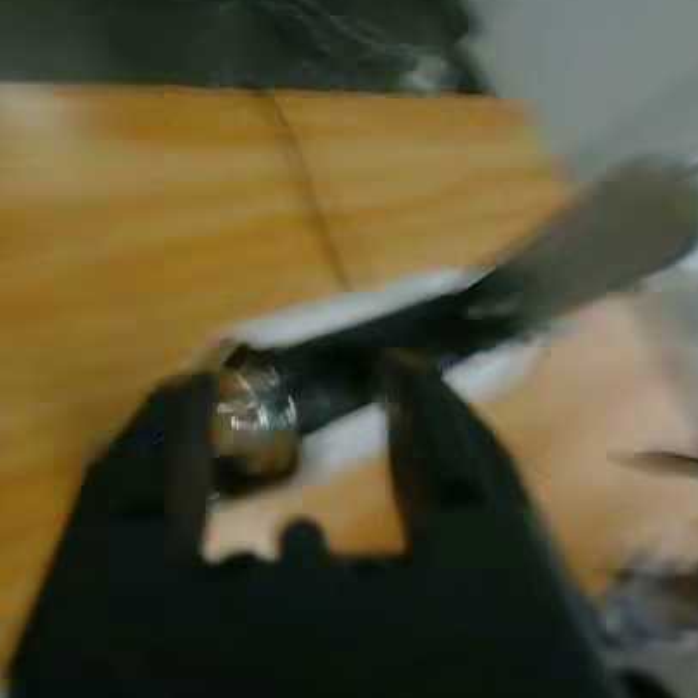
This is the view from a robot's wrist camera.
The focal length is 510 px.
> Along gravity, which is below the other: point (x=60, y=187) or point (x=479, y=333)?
point (x=60, y=187)
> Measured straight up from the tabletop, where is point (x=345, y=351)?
0.214 metres
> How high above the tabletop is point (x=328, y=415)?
0.213 metres
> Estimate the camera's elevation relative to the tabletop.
0.426 metres
